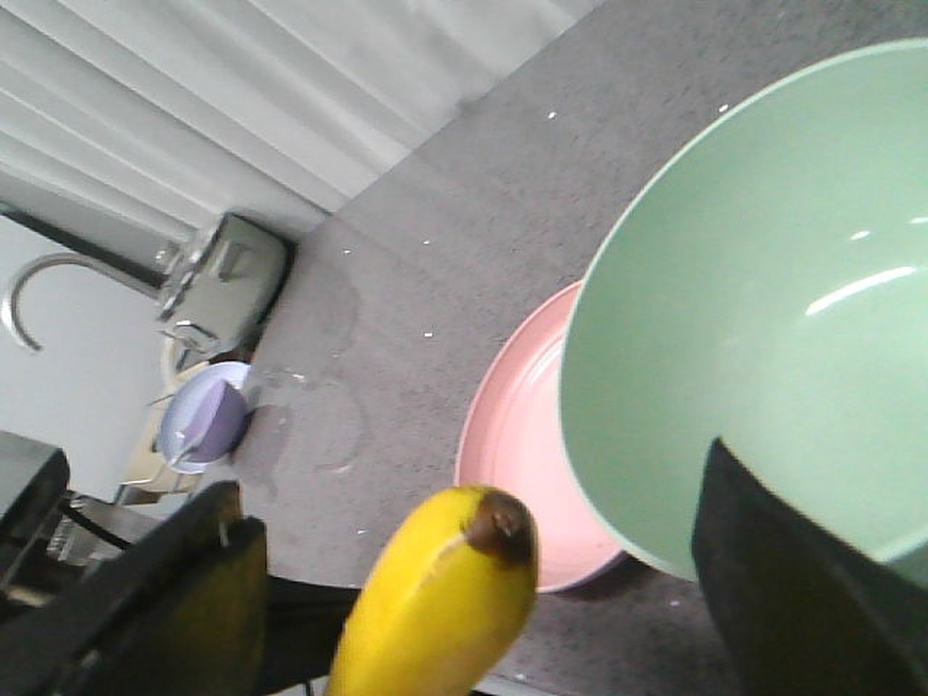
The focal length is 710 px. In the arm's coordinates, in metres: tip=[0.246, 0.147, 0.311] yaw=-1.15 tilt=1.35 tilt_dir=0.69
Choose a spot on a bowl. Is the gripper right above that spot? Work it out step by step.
Bowl: at (753, 290)
Going straight down, the gripper lands: below the image
Error right in the image ~ 0.003 m
Error up in the image ~ 0.191 m
Image right, in the arm's axes = (cos(yaw), sin(yaw)) = (cos(-1.15), sin(-1.15)) = (0.408, -0.913)
Image up, in the arm's axes = (-sin(yaw), cos(yaw)) = (0.913, 0.408)
Move = error right * image right + error up * image up = 0.003 * (0.408, -0.913) + 0.191 * (0.913, 0.408) = (0.176, 0.075) m
Goal = tip + move = (0.246, 0.147) + (0.176, 0.075) = (0.422, 0.222) m
Length of the move = sqrt(0.176**2 + 0.075**2) = 0.191 m
Lined up (within 0.02 m)? 0.191 >= 0.02, so no
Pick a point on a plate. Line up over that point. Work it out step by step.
Plate: at (516, 434)
Going straight down, the gripper lands: below the image
Error right in the image ~ -0.185 m
Error up in the image ~ 0.252 m
Image right, in the arm's axes = (cos(yaw), sin(yaw)) = (cos(-1.15), sin(-1.15)) = (0.408, -0.913)
Image up, in the arm's axes = (-sin(yaw), cos(yaw)) = (0.913, 0.408)
Move = error right * image right + error up * image up = -0.185 * (0.408, -0.913) + 0.252 * (0.913, 0.408) = (0.155, 0.272) m
Goal = tip + move = (0.246, 0.147) + (0.155, 0.272) = (0.401, 0.419) m
Length of the move = sqrt(0.155**2 + 0.272**2) = 0.313 m
Lined up already (within 0.02 m)? 0.313 >= 0.02, so no
